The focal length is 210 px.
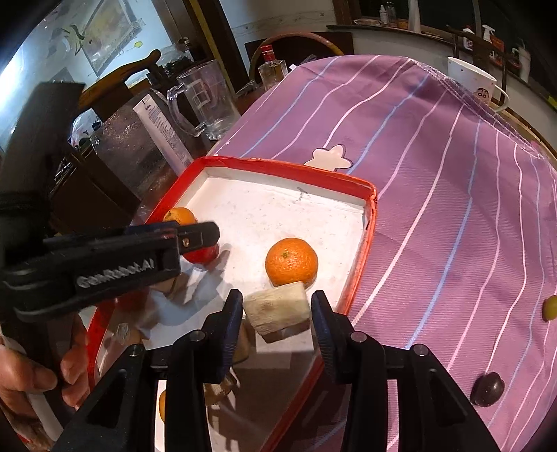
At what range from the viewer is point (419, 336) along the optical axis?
0.112 metres

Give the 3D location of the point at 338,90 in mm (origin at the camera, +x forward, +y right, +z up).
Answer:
(235, 88, 207)

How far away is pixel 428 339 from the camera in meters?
0.108

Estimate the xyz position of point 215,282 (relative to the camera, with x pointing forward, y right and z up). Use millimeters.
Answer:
(173, -50, -36)

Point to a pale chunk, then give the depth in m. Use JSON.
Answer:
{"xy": [277, 308], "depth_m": 0.119}

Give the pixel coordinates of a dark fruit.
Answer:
[486, 388]

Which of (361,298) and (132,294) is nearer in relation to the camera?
(361,298)

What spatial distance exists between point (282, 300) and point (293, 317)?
13mm

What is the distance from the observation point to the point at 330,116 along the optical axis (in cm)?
22.5

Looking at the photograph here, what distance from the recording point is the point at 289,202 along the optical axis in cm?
19.6

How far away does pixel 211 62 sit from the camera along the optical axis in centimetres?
26.0

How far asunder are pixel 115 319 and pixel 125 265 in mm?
173

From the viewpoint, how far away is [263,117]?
0.263m

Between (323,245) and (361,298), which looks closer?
(361,298)

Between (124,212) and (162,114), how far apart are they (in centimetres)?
35.3

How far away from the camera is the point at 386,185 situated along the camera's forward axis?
0.181m

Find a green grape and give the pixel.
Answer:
(550, 308)

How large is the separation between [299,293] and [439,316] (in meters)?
0.107

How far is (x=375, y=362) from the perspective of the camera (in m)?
0.060

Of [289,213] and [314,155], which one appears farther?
[314,155]
